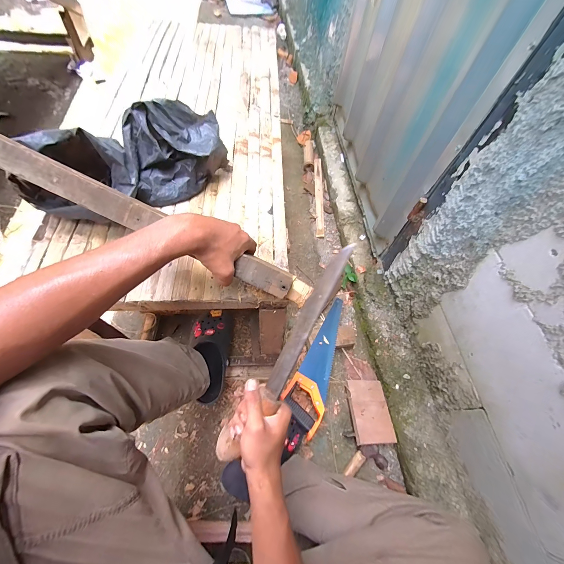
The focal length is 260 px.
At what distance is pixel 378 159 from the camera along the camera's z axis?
2.901 ft

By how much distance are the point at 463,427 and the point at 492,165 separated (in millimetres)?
570

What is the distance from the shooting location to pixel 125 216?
0.357m

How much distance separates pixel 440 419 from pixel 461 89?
760 millimetres

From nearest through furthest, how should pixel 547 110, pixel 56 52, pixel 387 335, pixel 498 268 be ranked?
pixel 547 110 → pixel 498 268 → pixel 387 335 → pixel 56 52

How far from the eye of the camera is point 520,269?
1.527ft

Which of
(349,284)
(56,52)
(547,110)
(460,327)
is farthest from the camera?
(56,52)

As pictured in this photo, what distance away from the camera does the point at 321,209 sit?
3.806ft

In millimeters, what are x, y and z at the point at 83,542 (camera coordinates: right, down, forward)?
(-200, 263, 265)

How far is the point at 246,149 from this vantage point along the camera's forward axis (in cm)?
64.0

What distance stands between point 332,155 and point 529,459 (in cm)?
121.6

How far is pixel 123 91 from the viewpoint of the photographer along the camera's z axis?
0.713 m

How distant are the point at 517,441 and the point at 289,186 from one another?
1.081 m

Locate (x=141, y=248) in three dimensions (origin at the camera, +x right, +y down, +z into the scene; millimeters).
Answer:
(-152, -37, 286)

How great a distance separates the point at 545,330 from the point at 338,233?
2.508ft

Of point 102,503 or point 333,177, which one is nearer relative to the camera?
point 102,503

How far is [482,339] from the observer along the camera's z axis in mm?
551

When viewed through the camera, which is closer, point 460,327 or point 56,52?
point 460,327

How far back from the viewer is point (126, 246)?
0.929 feet

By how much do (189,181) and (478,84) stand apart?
1.908 ft

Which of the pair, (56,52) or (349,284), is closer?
(349,284)

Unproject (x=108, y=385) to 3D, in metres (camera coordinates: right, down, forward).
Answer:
(-0.198, 0.118, 0.302)

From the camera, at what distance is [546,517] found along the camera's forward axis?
449 mm
